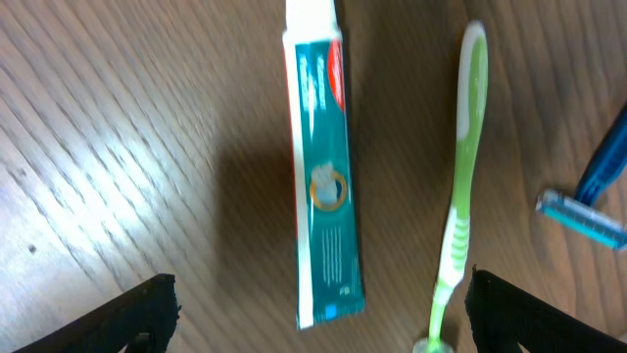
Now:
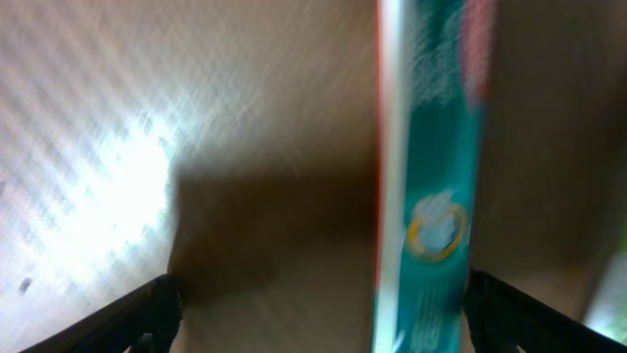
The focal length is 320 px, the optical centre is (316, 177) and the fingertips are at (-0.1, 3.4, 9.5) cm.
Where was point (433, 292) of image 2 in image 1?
[331, 234]
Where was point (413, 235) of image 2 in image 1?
[313, 194]
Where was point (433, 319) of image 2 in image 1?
[334, 254]
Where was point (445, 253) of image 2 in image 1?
[335, 205]
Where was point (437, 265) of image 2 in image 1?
[332, 213]
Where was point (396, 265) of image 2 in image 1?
[305, 215]
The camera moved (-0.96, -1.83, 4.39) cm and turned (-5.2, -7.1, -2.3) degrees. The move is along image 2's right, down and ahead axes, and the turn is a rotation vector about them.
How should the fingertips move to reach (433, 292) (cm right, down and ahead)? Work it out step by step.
In image 1: (331, 234)
Lens distortion: small
Without the rotation = (331, 234) rotated by (5.2, 7.1, 2.3) degrees = (369, 206)
Shift in y = 206 - 292 = -86 px
Pixels from centre = 206 - 177 = 29 px
Depth = (focal length * move down - pixels from centre * move ahead) / shift = (320 * (-1.83) - 29 * 4.39) / (-86) = (-585.6 - 127.31) / (-86) = -712.91 / (-86) = 8.3 cm
Right of the camera = (x - centre x) * depth / focal length = (433 - 316) * 8.3 / 320 = 3.0 cm
Down from the camera = (y - centre y) * depth / focal length = (292 - 177) * 8.3 / 320 = 3.0 cm
From the fingertips = (right, down, depth) - fingertips = (3.0, 3.0, 8.3) - (-0.1, 3.4, 9.5) = (3.1, -0.4, -1.2) cm
Between the fingers? maybe
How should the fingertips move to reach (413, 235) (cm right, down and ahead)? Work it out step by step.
In image 1: (313, 194)
Lens distortion: small
Without the rotation = (313, 194) rotated by (5.2, 7.1, 2.3) degrees = (353, 166)
Shift in y = 166 - 235 = -69 px
Pixels from centre = 166 - 177 = -11 px
Depth = (focal length * move down - pixels from centre * move ahead) / shift = (320 * (-1.83) - (-11) * 4.39) / (-69) = (-585.6 - (-48.29)) / (-69) = -537.31 / (-69) = 7.8 cm
Right of the camera = (x - centre x) * depth / focal length = (413 - 316) * 7.8 / 320 = 2.4 cm
Down from the camera = (y - centre y) * depth / focal length = (235 - 177) * 7.8 / 320 = 1.4 cm
From the fingertips = (right, down, depth) - fingertips = (2.4, 1.4, 7.8) - (-0.1, 3.4, 9.5) = (2.5, -2.0, -1.7) cm
Between the fingers? no
